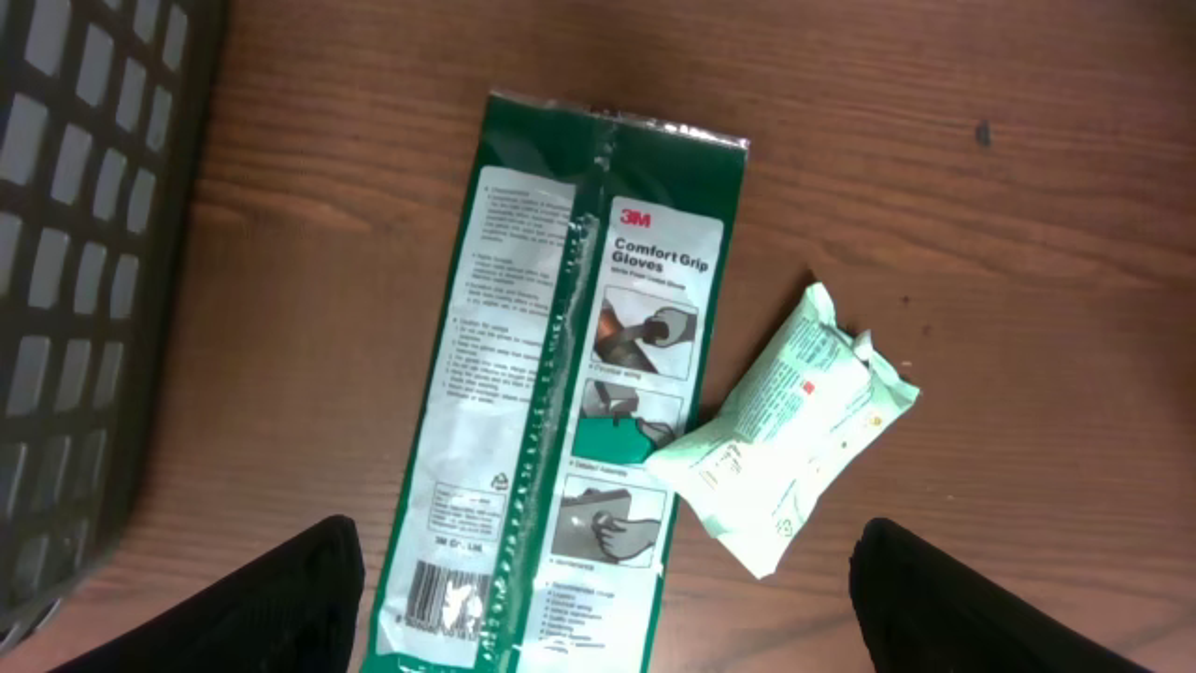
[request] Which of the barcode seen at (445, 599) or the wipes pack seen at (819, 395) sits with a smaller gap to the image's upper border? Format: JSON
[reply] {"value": "the wipes pack"}
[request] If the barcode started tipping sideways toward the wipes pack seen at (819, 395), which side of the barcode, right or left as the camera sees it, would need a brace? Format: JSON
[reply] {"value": "right"}
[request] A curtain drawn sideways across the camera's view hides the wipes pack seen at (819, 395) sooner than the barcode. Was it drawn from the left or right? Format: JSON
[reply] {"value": "right"}
